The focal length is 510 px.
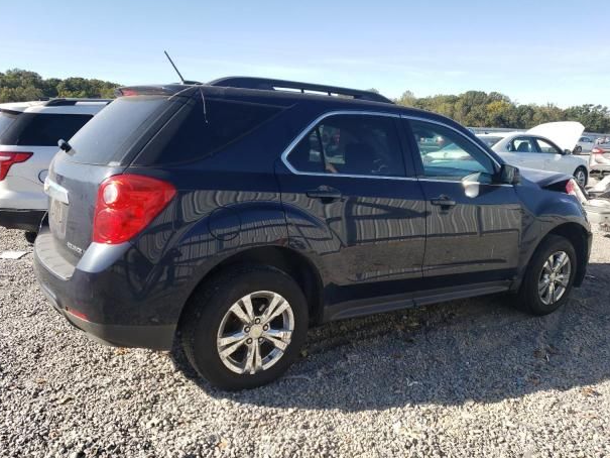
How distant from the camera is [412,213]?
3.59m

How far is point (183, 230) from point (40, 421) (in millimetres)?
1293

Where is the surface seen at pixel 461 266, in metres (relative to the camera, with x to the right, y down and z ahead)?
(1.24, 0.30, 3.99)

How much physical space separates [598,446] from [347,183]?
2.08m

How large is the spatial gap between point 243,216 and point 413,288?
155cm

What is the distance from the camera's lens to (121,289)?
264 centimetres

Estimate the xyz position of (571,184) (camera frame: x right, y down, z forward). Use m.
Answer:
(2.56, -0.43, 4.86)

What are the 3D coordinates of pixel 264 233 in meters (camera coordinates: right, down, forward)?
(-0.24, 0.03, 2.96)

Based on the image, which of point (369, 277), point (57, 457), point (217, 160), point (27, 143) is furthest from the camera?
point (27, 143)

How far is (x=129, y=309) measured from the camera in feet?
8.81

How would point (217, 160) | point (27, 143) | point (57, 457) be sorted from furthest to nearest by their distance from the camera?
point (27, 143)
point (217, 160)
point (57, 457)

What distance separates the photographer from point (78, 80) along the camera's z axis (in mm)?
35697

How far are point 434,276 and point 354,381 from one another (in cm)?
108

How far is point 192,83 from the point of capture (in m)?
3.24

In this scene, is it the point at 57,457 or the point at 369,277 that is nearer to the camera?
the point at 57,457

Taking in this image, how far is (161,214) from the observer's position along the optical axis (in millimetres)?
2657

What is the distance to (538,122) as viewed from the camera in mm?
49845

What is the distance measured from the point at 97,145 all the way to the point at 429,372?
261 cm

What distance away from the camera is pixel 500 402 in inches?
124

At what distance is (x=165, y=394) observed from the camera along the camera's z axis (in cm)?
307

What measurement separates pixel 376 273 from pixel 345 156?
840 millimetres

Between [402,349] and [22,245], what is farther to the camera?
[22,245]

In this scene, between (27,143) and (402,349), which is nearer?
(402,349)
